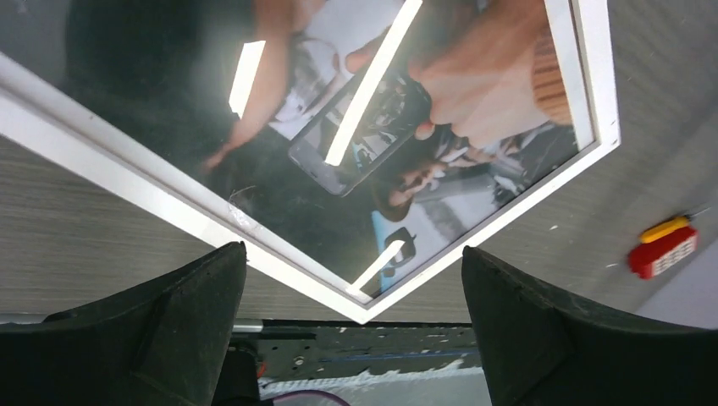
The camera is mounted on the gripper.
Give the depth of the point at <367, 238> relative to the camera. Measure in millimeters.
349
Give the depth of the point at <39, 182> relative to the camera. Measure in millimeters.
237
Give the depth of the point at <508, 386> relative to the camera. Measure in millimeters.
101
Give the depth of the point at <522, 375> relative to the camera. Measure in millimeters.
92
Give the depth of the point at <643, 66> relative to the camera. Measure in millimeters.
365
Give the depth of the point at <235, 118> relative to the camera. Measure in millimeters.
239
